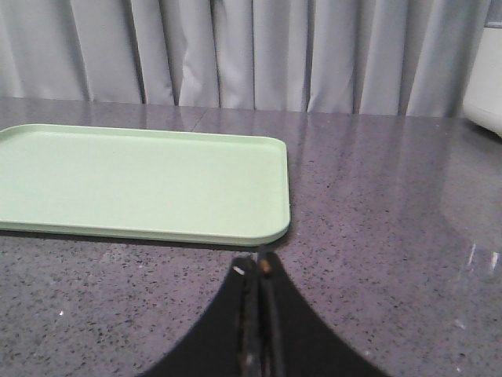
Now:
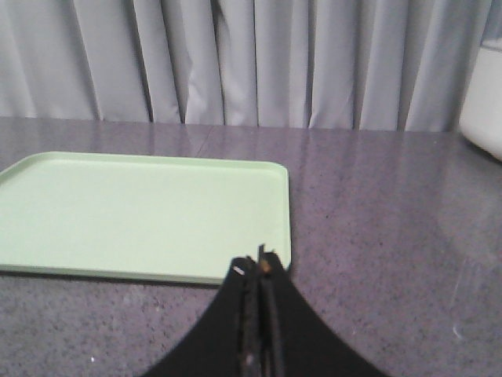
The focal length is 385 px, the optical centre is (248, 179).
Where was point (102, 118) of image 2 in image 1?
[92, 99]
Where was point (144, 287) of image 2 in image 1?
[127, 245]
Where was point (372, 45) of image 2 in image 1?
[373, 25]
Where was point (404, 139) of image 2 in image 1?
[406, 123]
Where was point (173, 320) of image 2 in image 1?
[158, 277]
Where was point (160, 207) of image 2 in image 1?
[148, 174]
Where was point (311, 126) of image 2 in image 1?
[309, 110]
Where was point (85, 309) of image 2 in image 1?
[59, 265]
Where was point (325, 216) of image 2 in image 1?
[325, 186]
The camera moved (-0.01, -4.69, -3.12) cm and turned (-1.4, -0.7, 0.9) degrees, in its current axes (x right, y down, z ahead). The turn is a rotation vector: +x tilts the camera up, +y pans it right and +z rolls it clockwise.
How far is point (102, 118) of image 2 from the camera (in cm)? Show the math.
Same point in image 1: (92, 99)
Lens distortion: small
Without the rotation = (92, 99) rotated by (1.4, 0.7, -0.9) degrees = (95, 92)
Shift in y = 92 − 118 = -26 px
Pixels from centre = 92 − 179 = -87 px
Depth = (focal length × move down − pixels from centre × move ahead) / shift = (385 × (-4.69) − (-87) × (-3.12)) / (-26) = (-1805.65 − 271.44) / (-26) = -2077.09 / (-26) = 79.9 cm
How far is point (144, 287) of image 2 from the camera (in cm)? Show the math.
Same point in image 1: (127, 245)
Lens distortion: small
Without the rotation = (127, 245) rotated by (1.4, 0.7, -0.9) degrees = (134, 237)
Shift in y = 237 − 287 = -50 px
Pixels from centre = 237 − 179 = 58 px
Depth = (focal length × move down − pixels from centre × move ahead) / shift = (385 × (-4.69) − 58 × (-3.12)) / (-50) = (-1805.65 − (-180.96)) / (-50) = -1624.69 / (-50) = 32.5 cm
